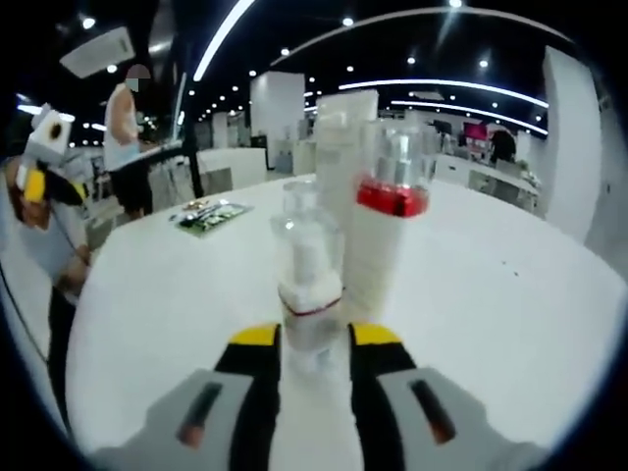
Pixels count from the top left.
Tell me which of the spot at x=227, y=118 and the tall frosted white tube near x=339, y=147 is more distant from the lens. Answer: The spot at x=227, y=118 lies farther out.
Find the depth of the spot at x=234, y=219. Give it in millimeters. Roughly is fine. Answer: Approximately 403 millimetres.
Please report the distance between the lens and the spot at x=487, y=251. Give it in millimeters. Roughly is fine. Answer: The camera is 275 millimetres from the spot at x=487, y=251.
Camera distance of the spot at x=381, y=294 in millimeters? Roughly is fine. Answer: Its depth is about 122 millimetres.
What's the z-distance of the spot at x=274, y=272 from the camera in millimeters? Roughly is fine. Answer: The camera is 255 millimetres from the spot at x=274, y=272.
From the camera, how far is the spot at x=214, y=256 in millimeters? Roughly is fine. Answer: Around 283 millimetres.
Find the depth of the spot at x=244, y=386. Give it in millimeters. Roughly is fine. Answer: The spot at x=244, y=386 sits about 55 millimetres away.
